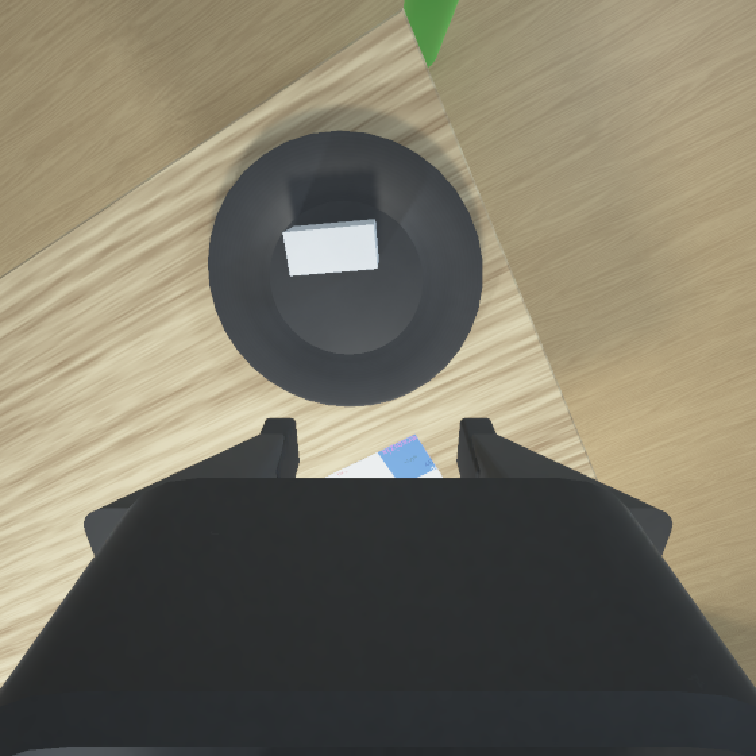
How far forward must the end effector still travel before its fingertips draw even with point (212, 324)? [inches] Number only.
11.9
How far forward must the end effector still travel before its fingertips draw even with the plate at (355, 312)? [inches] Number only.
11.6
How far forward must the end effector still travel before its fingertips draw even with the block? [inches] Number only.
10.0
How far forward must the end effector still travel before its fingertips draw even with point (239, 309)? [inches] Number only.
11.4
